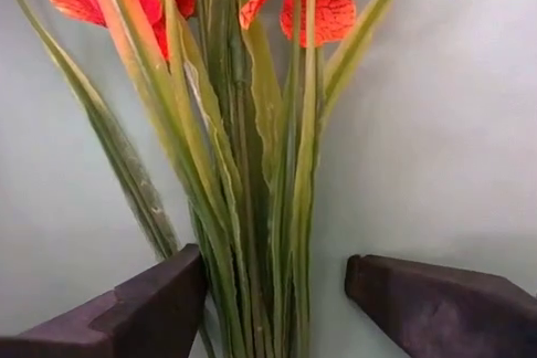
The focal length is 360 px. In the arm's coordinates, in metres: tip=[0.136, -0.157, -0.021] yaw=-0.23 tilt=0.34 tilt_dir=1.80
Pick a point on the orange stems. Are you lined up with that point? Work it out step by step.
Orange stems: pixel (245, 216)
Where the gripper would land: (314, 259)
Error right in the picture ≈ -0.017 m
Error up in the picture ≈ 0.015 m
Picture right, in the arm's axes = (cos(yaw), sin(yaw)) = (cos(-0.23), sin(-0.23)) = (0.974, -0.228)
Picture up, in the arm's axes = (-sin(yaw), cos(yaw)) = (0.228, 0.974)
Move = error right × picture right + error up × picture up = -0.017 × (0.974, -0.228) + 0.015 × (0.228, 0.974) = (-0.013, 0.018) m
Target = tip + move = (0.136, -0.157) + (-0.013, 0.018) = (0.123, -0.139) m
Distance to move = √((-0.013)² + 0.018²) = 0.022 m
Lined up (within 0.02 m)? 0.022 ≥ 0.02, so no
